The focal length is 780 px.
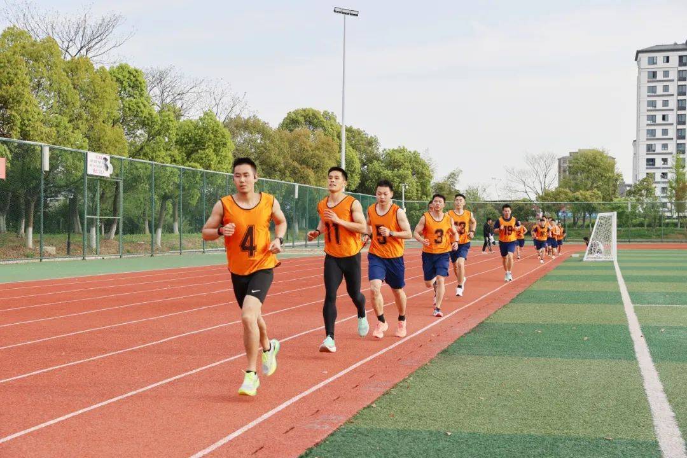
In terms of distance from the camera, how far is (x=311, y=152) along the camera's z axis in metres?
60.3

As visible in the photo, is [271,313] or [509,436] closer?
[509,436]

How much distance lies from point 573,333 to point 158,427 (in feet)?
19.8

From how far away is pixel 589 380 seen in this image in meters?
6.60

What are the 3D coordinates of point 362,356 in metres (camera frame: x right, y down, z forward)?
(0.19, 1.27, 7.77)

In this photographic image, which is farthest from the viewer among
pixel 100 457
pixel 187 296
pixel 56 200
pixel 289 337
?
pixel 56 200

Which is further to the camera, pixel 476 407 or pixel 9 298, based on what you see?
pixel 9 298

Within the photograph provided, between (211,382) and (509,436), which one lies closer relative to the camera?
(509,436)

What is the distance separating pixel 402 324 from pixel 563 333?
200 centimetres

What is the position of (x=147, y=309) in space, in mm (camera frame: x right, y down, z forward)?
(-3041, 1247, 12062)

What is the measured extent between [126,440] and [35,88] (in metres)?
28.7

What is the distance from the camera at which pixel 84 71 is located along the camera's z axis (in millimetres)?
33375

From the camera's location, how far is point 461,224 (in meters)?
15.0

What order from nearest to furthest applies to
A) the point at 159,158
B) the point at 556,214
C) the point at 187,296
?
1. the point at 187,296
2. the point at 159,158
3. the point at 556,214

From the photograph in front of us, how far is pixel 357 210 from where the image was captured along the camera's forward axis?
26.1 ft

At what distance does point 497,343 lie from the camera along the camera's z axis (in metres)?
8.66

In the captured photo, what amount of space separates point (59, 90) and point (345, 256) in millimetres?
26256

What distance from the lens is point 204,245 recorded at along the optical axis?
101 feet

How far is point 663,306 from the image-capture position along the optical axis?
12812 millimetres

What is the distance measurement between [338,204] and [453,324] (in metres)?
3.21

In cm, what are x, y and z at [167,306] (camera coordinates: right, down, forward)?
(-281, 125, 1245)

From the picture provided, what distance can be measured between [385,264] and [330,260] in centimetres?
120

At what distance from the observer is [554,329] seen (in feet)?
32.6
